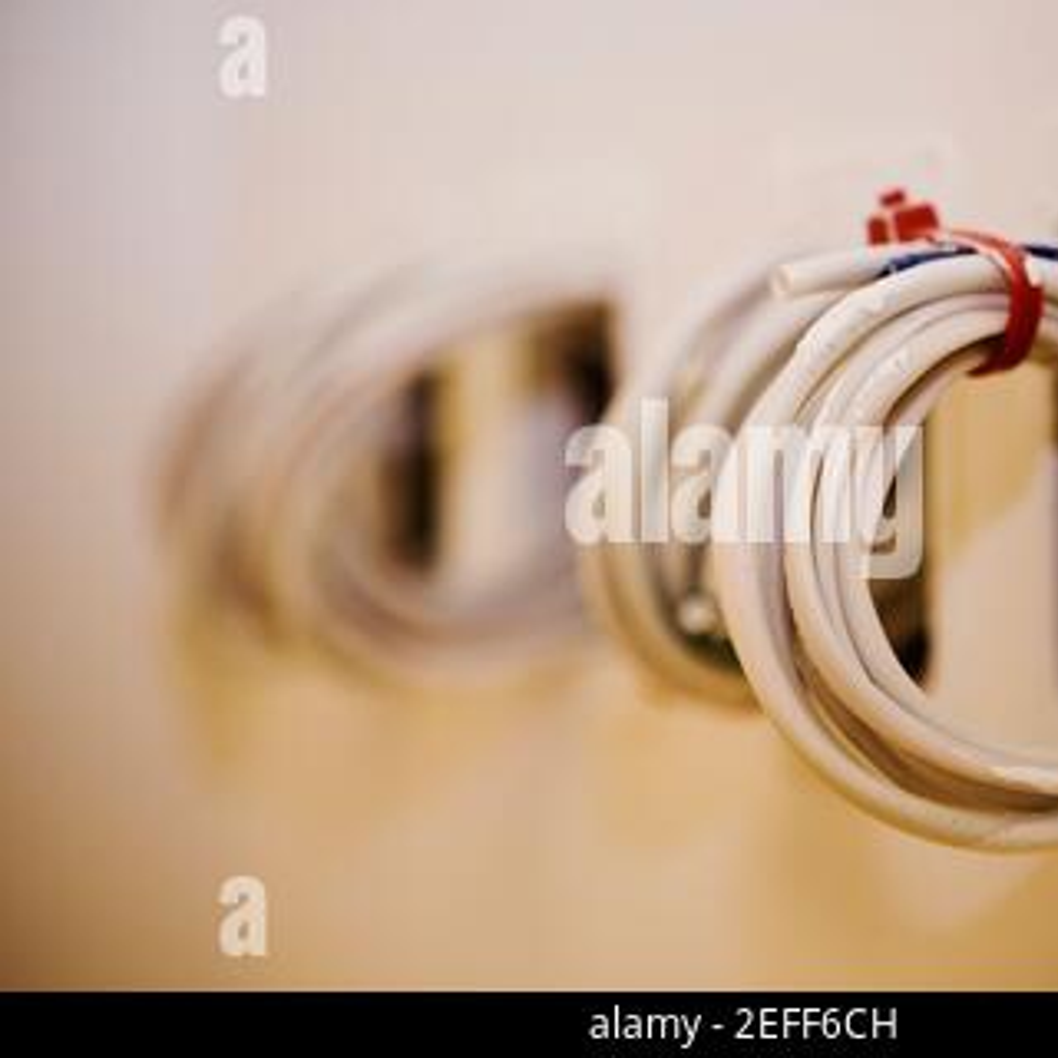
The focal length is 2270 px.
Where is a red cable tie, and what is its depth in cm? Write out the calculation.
Pixel: (990, 246)
Edges: (887, 190), (1036, 332)
Apparent span = sqrt((1036 - 887)^2 + (332 - 190)^2) = 206 px
Real span ≈ 3.0 cm
Distance from the camera = focal length * real span / apparent span = 2270 * 3.0 / 206 = 33.1 cm
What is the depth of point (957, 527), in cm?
39.4
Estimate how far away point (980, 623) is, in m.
0.393
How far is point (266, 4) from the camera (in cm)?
39.9
